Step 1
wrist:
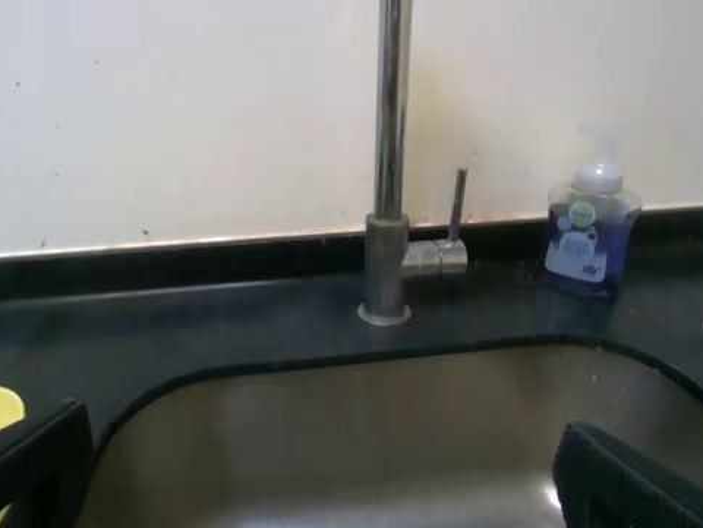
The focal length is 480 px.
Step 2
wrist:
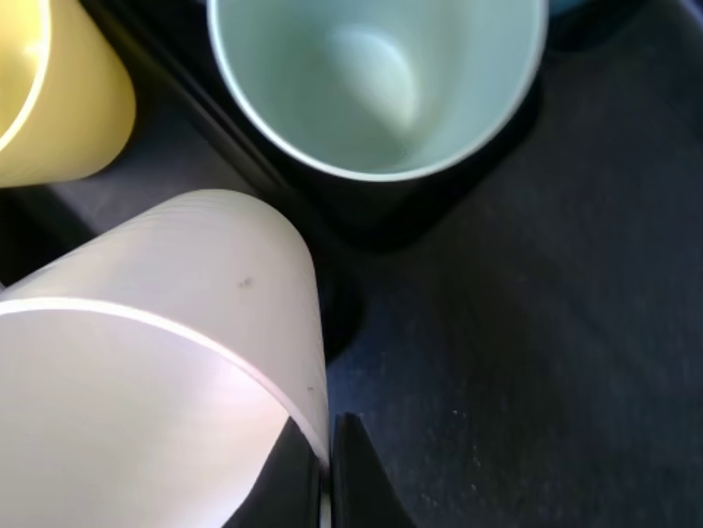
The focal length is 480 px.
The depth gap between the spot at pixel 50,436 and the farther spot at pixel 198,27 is 7.3 centimeters.
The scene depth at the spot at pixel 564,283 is 20.7 centimeters.
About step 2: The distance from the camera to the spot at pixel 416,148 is 18.0 centimeters.
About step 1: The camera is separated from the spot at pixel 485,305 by 38.9 centimeters.
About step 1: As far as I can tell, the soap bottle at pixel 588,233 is 39.3 centimeters from the camera.
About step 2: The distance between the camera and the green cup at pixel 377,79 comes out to 18.6 centimeters.
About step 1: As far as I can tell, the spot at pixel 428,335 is 35.7 centimeters from the camera.
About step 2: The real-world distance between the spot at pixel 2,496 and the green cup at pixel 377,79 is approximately 17.1 centimeters.
